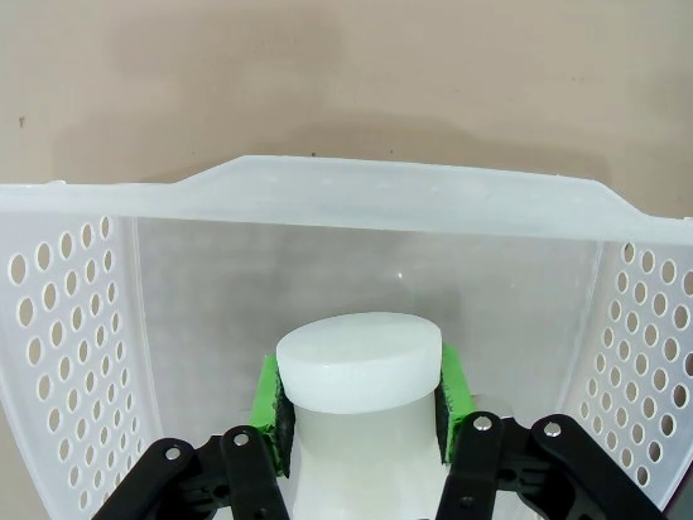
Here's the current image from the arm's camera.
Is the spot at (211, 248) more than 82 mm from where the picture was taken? yes
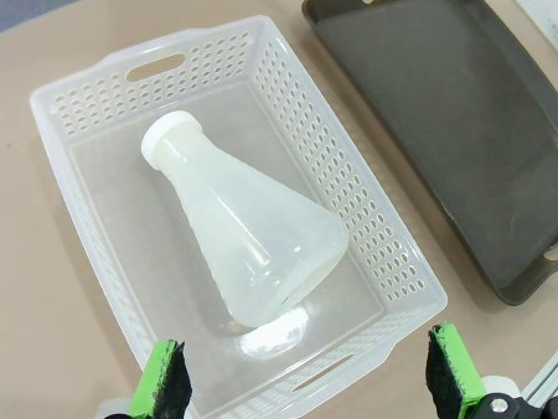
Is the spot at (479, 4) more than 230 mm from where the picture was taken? yes
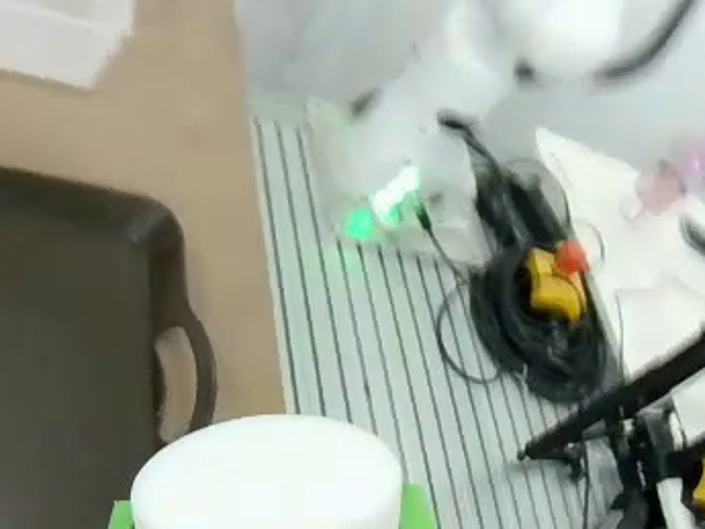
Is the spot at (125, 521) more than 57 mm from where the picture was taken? yes
